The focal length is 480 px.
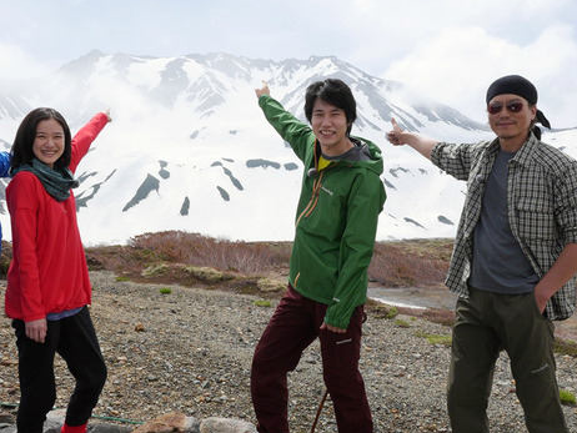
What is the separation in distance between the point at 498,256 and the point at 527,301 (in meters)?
0.32

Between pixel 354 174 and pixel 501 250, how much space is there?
110 cm

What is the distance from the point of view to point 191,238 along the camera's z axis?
29986mm

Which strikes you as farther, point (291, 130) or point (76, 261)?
point (291, 130)

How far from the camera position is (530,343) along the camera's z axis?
10.6ft

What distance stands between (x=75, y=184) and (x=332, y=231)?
6.25 ft

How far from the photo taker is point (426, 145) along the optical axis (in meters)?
4.10

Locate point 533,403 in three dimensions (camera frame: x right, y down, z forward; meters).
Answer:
(1.57, 1.19, 3.27)

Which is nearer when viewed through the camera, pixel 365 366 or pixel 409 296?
pixel 365 366

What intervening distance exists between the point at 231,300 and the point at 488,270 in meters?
11.3

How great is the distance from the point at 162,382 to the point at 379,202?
417 centimetres

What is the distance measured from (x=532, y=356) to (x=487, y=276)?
0.55 metres

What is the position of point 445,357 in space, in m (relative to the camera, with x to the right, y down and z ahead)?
(2.92, 2.63, 9.39)

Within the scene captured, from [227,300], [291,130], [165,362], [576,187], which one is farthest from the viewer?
[227,300]

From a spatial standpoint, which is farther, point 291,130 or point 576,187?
point 291,130

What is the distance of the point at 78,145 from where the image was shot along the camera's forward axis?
3.85 m

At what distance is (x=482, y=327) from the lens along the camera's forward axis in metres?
3.46

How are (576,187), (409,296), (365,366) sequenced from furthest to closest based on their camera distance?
(409,296), (365,366), (576,187)

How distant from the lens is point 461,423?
3.49 m

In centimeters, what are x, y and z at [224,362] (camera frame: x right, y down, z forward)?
(-95, 213, 713)

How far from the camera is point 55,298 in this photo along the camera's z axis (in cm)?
320

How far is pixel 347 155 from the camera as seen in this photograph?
11.2 ft

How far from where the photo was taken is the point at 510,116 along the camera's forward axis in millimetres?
3295
